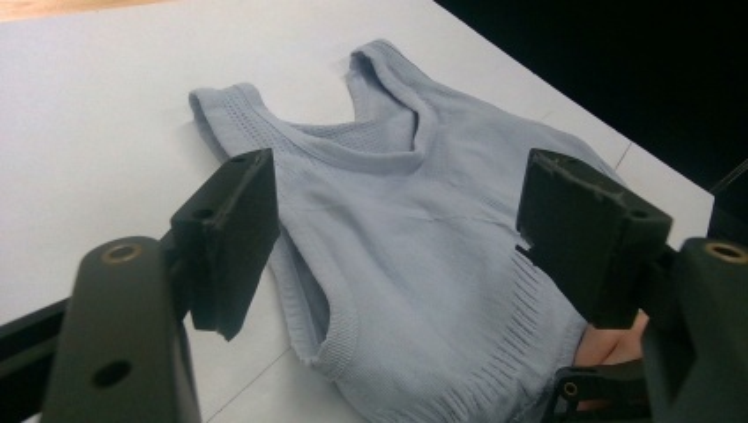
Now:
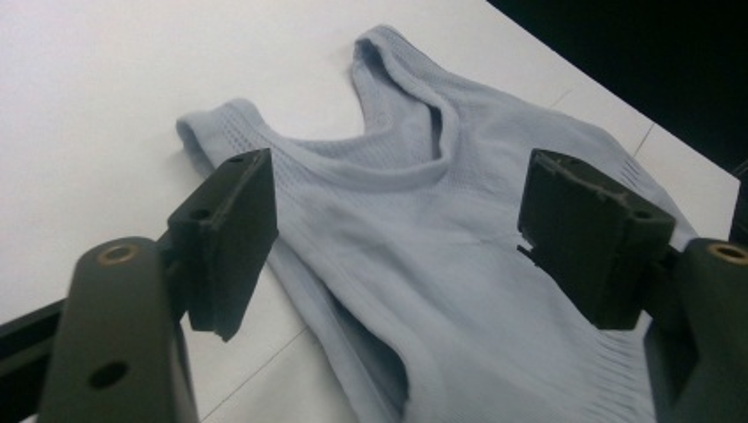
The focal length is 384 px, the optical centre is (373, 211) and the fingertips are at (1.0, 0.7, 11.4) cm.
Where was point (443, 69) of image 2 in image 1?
[431, 79]
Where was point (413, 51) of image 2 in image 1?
[405, 63]
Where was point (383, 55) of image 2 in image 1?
[376, 65]
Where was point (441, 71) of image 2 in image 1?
[429, 80]
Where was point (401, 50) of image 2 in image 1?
[394, 61]
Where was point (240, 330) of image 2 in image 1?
[242, 330]
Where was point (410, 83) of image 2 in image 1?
[399, 90]
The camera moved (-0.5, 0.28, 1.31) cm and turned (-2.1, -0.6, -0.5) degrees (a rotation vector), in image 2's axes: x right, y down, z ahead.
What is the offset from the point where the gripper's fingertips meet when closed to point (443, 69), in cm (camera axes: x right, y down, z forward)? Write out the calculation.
Same point in image 1: (431, 79)
Lens distortion: small
Without the rotation = (431, 79) rotated by (2.1, 0.6, 0.5) degrees = (437, 63)
Disparity in x = 437 - 443 = -6 px, too small to triangulate
Depth ≈ 33.8 cm
Right of the camera = (x - centre x) * depth / focal length = (443 - 373) * 33.8 / 384 = 6.2 cm
Down from the camera = (y - centre y) * depth / focal length = (69 - 211) * 33.8 / 384 = -12.5 cm
From the fingertips = (right, down, depth) - fingertips = (6.2, -12.5, 33.8) - (1.0, 0.7, 11.4) = (5.2, -13.2, 22.4) cm
If I closed now, would that point be between the fingertips? no
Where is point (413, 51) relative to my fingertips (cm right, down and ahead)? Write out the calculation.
Same point in image 1: (405, 63)
Lens distortion: small
Without the rotation = (405, 63) rotated by (2.1, 0.6, 0.5) degrees = (411, 47)
Disparity in y = 47 - 51 = -4 px, too small to triangulate
Depth ≈ 33.5 cm
Right of the camera = (x - centre x) * depth / focal length = (413 - 373) * 33.5 / 384 = 3.5 cm
Down from the camera = (y - centre y) * depth / focal length = (51 - 211) * 33.5 / 384 = -14.0 cm
From the fingertips = (right, down, depth) - fingertips = (3.5, -14.0, 33.5) - (1.0, 0.7, 11.4) = (2.5, -14.7, 22.1) cm
If I closed now, would that point be between the fingertips? no
